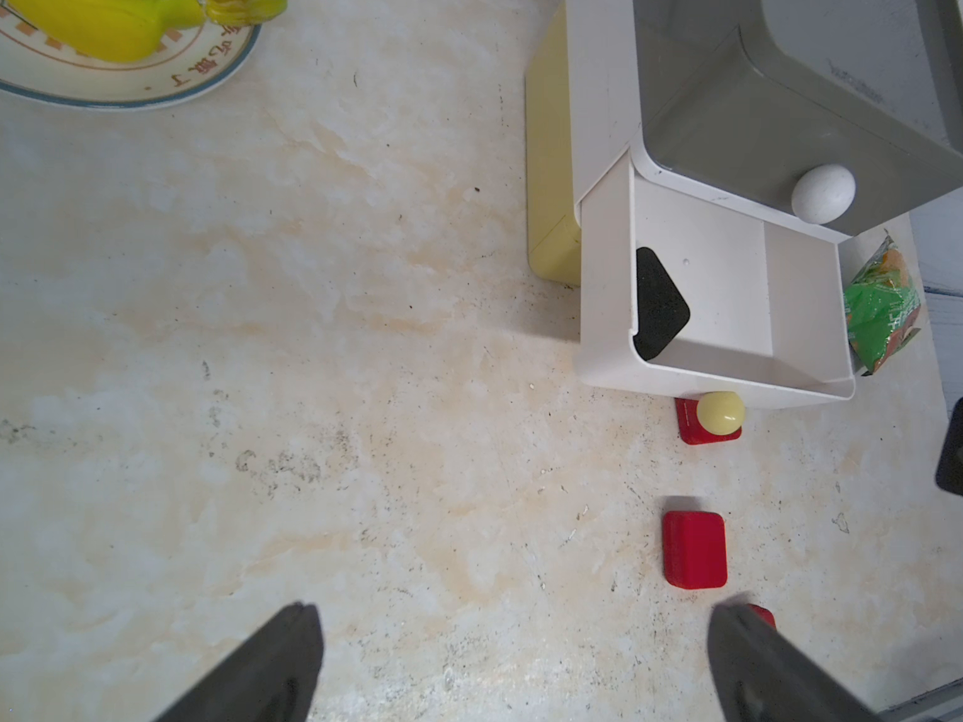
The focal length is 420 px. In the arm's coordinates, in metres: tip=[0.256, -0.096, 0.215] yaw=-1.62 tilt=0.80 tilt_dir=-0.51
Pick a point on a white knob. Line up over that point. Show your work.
White knob: pixel (825, 190)
Where the gripper would land: (372, 531)
Offset right in the picture ≈ 0.196 m
Offset up in the picture ≈ 0.170 m
Picture right, in the arm's axes = (cos(yaw), sin(yaw)) = (cos(-1.62), sin(-1.62)) = (-0.049, -0.999)
Picture up, in the arm's axes = (-sin(yaw), cos(yaw)) = (0.999, -0.049)
Move = offset right × picture right + offset up × picture up = 0.196 × (-0.049, -0.999) + 0.170 × (0.999, -0.049) = (0.160, -0.204) m
Goal = tip + move = (0.256, -0.096) + (0.160, -0.204) = (0.416, -0.300) m
Length of the move = √(0.160² + (-0.204)²) = 0.259 m
Lined up before moving (within 0.02 m)? 0.259 ≥ 0.02, so no
